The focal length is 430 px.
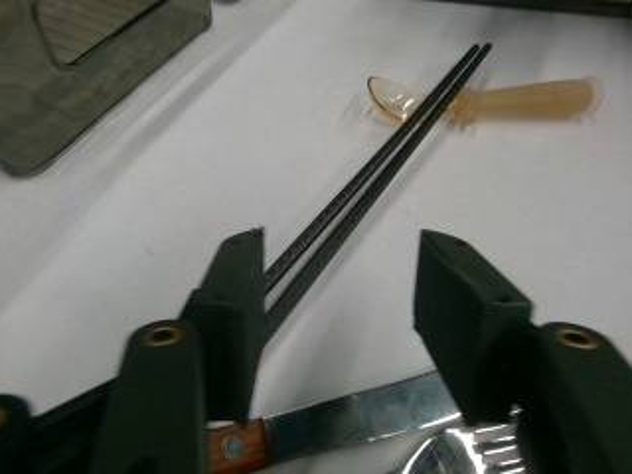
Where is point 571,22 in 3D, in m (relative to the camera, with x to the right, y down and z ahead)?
(0.179, -0.150, 0.303)

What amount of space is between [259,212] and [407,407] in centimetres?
9.4

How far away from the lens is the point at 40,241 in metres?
0.159

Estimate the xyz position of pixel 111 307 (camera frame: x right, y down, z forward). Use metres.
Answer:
(-0.072, 0.025, 0.148)

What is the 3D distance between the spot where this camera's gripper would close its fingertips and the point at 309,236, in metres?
0.059

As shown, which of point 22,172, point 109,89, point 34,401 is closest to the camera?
point 34,401

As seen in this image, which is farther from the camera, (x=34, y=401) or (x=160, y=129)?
(x=160, y=129)

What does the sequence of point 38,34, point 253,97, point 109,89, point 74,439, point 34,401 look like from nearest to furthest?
point 74,439, point 34,401, point 38,34, point 109,89, point 253,97

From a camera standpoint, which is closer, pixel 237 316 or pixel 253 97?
pixel 237 316

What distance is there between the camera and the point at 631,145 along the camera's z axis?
23.0cm

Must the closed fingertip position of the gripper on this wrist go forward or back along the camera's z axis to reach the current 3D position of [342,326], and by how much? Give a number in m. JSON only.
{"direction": "forward", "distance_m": 0.040}

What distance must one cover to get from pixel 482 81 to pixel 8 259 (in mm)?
251

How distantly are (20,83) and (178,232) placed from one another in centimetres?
7.8

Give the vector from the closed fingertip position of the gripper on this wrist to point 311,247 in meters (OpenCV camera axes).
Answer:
(-0.008, -0.003, 0.057)

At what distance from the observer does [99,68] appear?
18.5 centimetres

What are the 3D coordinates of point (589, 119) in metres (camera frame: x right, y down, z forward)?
(0.151, -0.065, 0.239)

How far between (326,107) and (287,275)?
102 millimetres

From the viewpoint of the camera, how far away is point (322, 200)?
0.611ft

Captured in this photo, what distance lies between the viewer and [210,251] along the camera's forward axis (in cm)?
16.5

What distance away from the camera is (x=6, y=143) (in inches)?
6.34

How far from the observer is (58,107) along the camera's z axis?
0.173 m

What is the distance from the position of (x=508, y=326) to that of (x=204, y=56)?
0.223 meters

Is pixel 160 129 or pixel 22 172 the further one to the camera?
pixel 160 129

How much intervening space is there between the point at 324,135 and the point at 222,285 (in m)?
0.146

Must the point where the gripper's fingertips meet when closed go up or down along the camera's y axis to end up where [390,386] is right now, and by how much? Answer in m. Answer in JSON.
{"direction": "down", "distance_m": 0.040}

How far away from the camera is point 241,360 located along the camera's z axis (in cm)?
7.5

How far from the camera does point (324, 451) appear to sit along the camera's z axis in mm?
124
